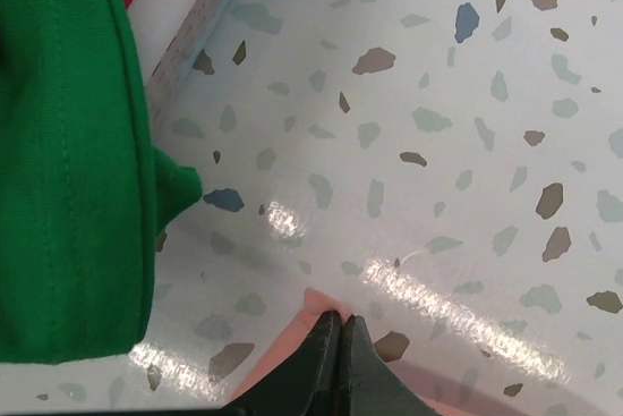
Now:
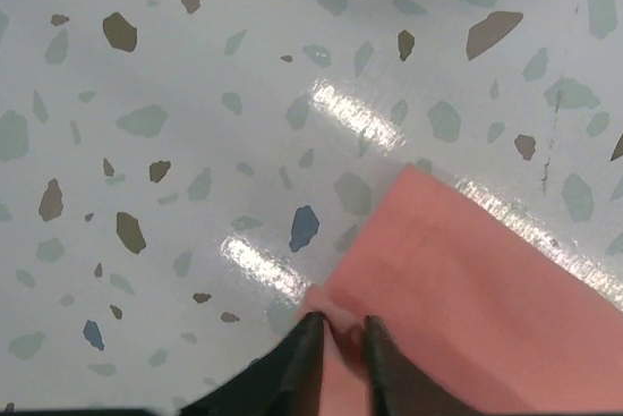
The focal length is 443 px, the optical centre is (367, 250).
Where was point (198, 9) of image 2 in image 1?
out of view
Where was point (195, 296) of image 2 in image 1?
out of view
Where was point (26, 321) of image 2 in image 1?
out of view
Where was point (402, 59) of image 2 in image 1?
[152, 389]
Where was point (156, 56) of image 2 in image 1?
out of view
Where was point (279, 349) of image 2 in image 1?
on the gripper
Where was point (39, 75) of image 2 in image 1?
out of view
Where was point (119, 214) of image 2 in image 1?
out of view
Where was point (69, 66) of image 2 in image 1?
out of view
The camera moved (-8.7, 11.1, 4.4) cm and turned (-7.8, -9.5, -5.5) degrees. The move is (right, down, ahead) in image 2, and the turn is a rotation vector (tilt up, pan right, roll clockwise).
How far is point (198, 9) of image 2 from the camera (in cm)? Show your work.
Match in image 1: out of view, so can't triangulate
Estimated depth ≈ 19.6 cm
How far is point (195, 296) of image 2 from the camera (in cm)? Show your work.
Match in image 1: out of view, so can't triangulate
Estimated depth ≈ 21.0 cm
